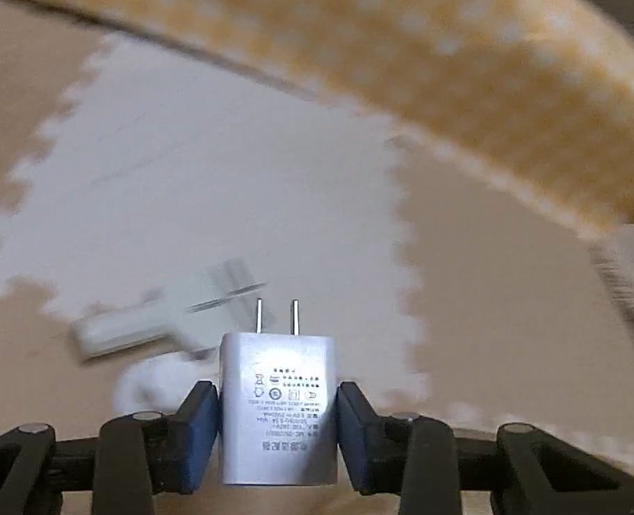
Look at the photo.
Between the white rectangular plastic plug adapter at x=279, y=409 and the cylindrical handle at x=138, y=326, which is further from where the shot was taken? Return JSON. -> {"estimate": "cylindrical handle"}
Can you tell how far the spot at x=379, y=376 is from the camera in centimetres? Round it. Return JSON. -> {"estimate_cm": 32}
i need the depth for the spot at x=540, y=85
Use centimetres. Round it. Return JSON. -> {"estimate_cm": 43}
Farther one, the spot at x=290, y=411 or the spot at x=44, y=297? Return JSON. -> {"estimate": "spot at x=44, y=297"}
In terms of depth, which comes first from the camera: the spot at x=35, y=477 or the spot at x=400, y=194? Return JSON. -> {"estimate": "spot at x=35, y=477"}
